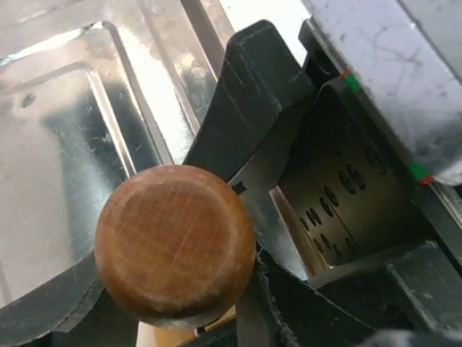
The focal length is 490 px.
Seen from the camera, the brown wooden knob handle lies at a depth of nine centimetres.
For the brown wooden knob handle, the width is three centimetres.
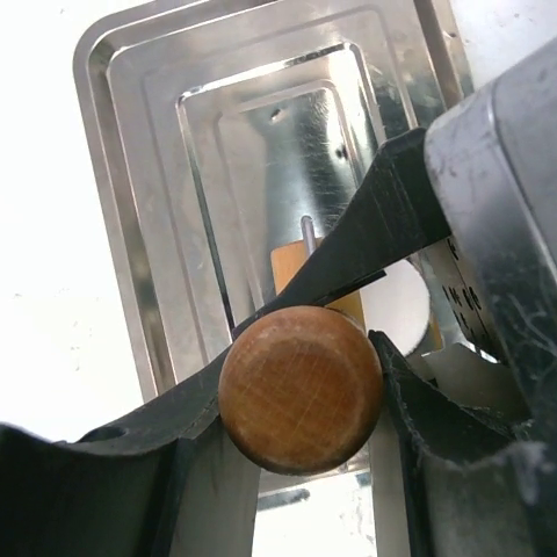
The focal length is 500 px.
Seen from the camera, the brown wooden knob handle near x=299, y=380 lies at a depth of nine centimetres.
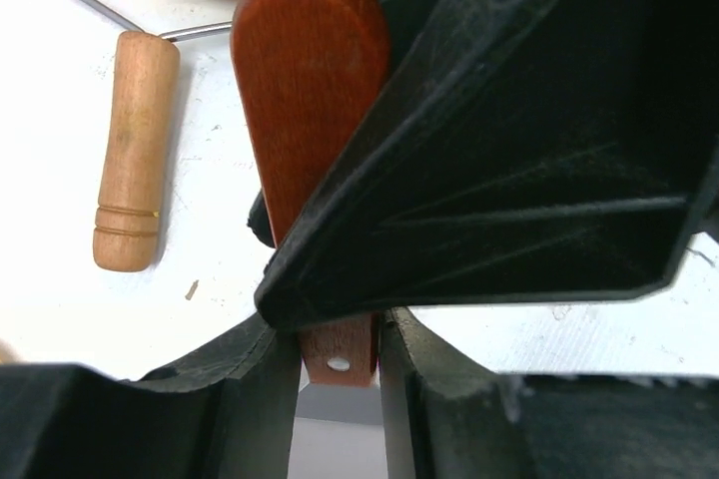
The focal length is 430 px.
Seen from the camera, the wooden roller near x=148, y=54 lies at a depth of twenty centimetres.
